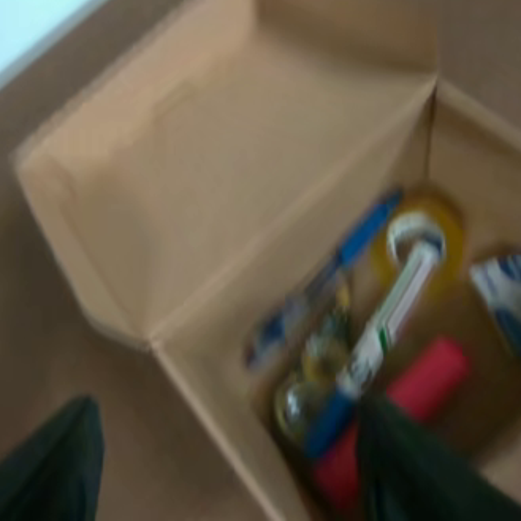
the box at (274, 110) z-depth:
28.6 centimeters
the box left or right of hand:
Right
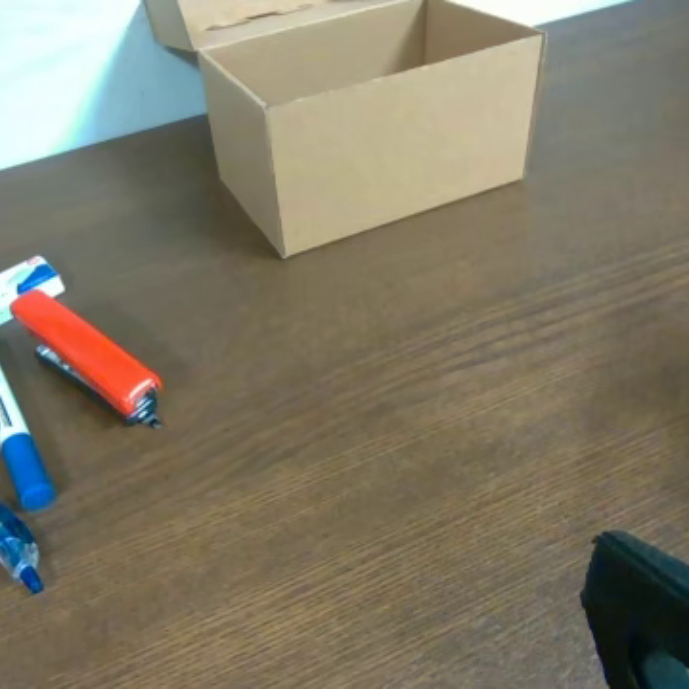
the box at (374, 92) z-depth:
36.3 centimeters
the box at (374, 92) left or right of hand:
Right
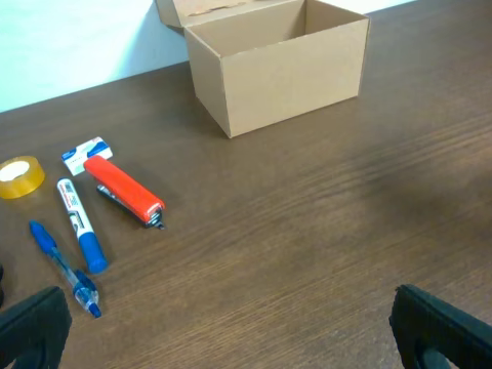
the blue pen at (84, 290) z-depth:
26.2 centimeters
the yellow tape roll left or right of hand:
Left
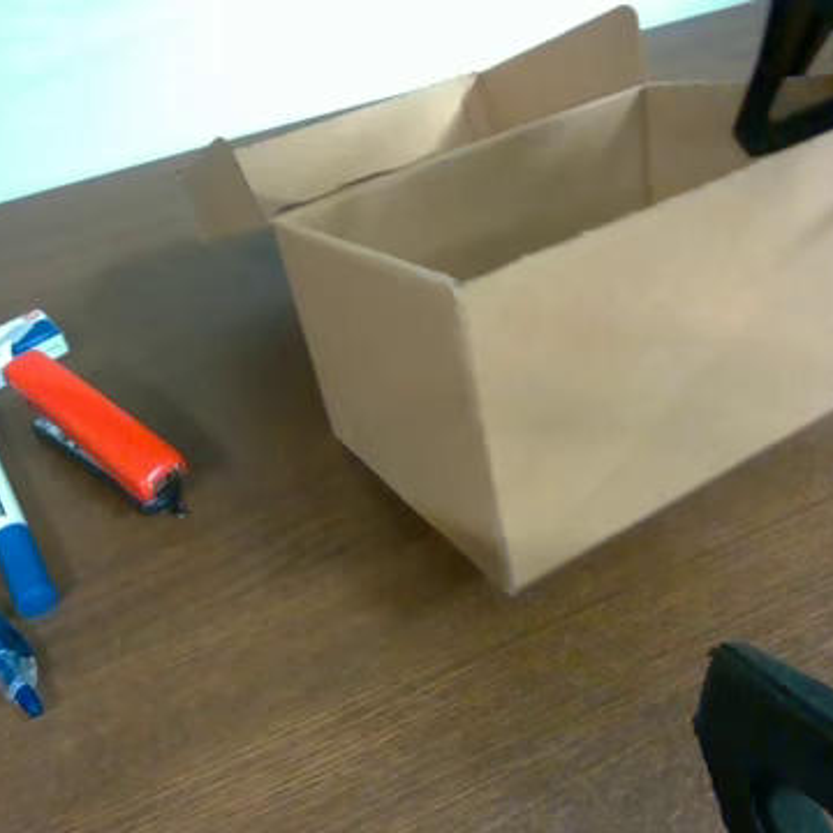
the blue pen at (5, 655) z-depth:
26.2 centimeters
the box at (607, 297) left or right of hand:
Right
